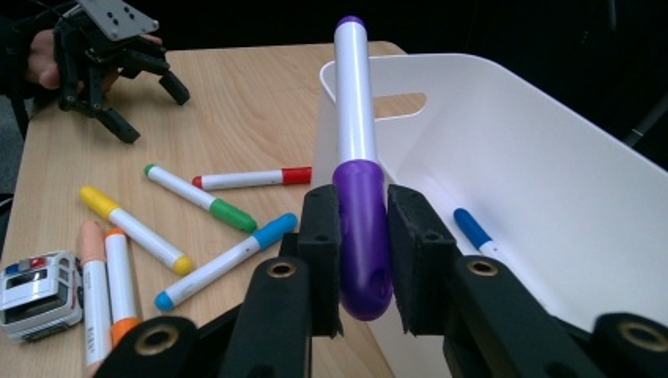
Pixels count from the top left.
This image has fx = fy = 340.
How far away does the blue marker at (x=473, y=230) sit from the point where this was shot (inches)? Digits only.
13.3
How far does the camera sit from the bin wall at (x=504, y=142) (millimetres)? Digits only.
315
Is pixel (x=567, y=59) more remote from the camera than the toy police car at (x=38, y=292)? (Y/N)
Y
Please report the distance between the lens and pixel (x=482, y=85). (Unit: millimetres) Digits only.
320
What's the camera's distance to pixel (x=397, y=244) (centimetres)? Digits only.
8.8
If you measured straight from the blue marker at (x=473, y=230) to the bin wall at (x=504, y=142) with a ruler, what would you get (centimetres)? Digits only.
9.0
